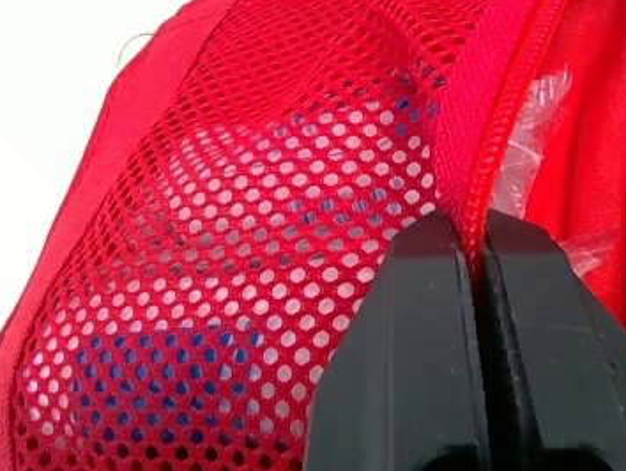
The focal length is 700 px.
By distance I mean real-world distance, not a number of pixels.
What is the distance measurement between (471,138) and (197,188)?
0.059m

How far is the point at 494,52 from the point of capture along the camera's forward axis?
11.0 cm

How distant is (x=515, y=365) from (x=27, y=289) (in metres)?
0.121

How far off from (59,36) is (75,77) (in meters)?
0.030

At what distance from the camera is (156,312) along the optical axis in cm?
12.5

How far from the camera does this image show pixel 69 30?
242 millimetres

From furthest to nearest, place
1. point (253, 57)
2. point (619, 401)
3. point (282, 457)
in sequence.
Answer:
1. point (253, 57)
2. point (282, 457)
3. point (619, 401)

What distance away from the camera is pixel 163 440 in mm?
116

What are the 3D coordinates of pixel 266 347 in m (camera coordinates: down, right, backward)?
(0.018, -0.007, -0.115)

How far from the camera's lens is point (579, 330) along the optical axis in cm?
6.6

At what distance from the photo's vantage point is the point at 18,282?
0.585 feet

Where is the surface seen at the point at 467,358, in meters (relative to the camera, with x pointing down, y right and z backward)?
(0.011, 0.014, -0.063)

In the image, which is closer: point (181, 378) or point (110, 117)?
point (181, 378)

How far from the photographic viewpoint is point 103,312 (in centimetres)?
13.1

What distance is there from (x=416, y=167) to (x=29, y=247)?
4.42 inches

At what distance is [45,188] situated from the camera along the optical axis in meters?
0.196

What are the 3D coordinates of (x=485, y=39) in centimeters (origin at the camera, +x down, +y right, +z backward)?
(-3.4, 3.0, -11.6)

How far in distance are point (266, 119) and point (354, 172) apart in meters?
0.027

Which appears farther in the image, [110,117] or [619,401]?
[110,117]

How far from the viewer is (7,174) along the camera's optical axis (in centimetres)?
20.8

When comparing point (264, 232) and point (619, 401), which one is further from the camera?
point (264, 232)

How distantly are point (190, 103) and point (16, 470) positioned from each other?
0.254ft

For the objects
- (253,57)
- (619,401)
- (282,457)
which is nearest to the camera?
(619,401)
